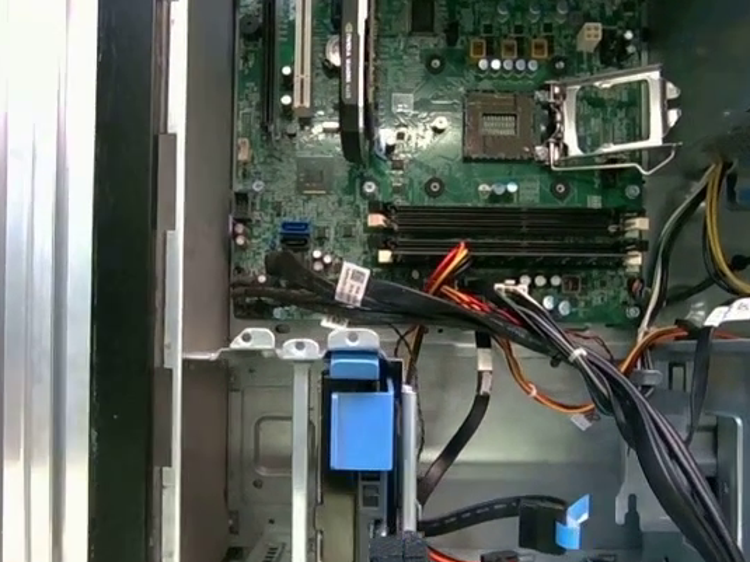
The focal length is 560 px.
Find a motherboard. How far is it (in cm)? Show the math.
Position in the image: (398, 122)
Edges: (235, 156), (625, 162)
Span in the image = √((625 − 235)² + (162 − 156)²) = 390 px
True span ≈ 22.8 cm
Depth = focal length × true span / span in the image = 560 × 22.8 / 390 = 32.7 cm
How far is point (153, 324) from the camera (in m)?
0.176
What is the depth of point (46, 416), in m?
0.346
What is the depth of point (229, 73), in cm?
32.6
